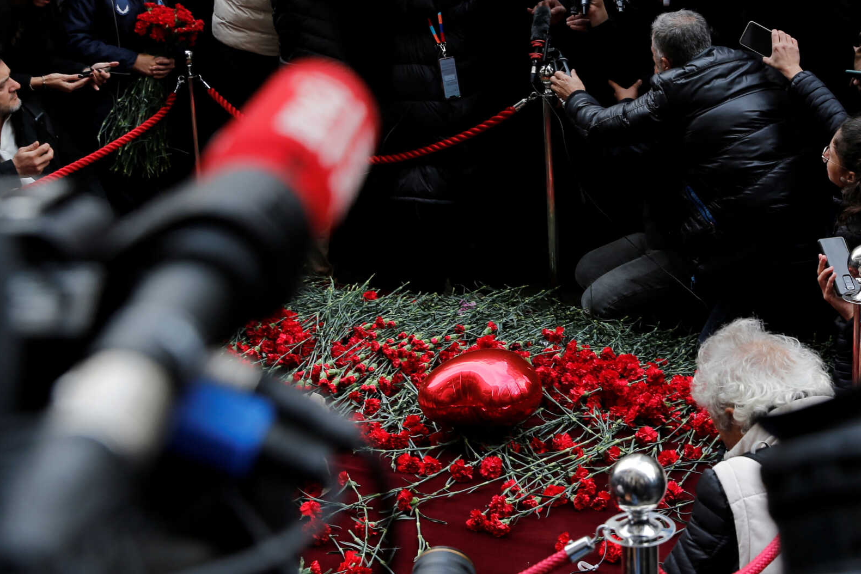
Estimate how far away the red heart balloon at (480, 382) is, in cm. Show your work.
Opposite edges: (419, 387), (541, 387)
True span ≈ 36.5 cm
Span in the image = 541 - 419 = 122 px
Focal length ≈ 1160 px
Depth = focal length · true span / span in the image = 1160 · 36.5 / 122 = 347.0 cm
